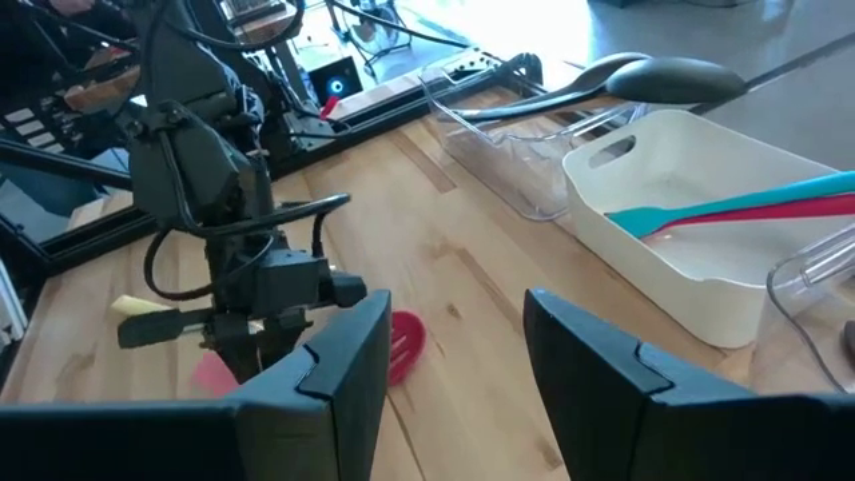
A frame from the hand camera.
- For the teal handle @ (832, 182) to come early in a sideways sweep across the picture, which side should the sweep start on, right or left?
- right
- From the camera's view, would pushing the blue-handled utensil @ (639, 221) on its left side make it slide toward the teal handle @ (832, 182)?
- yes
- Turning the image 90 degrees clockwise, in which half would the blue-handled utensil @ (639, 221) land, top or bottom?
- bottom
